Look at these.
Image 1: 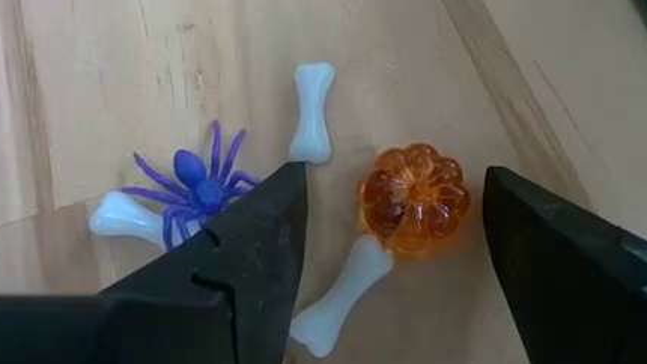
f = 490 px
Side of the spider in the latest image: left.
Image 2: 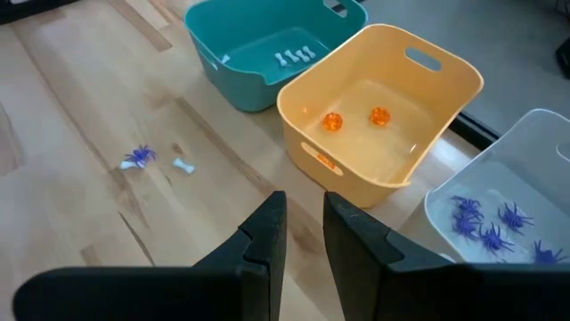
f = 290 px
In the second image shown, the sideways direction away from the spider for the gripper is left.
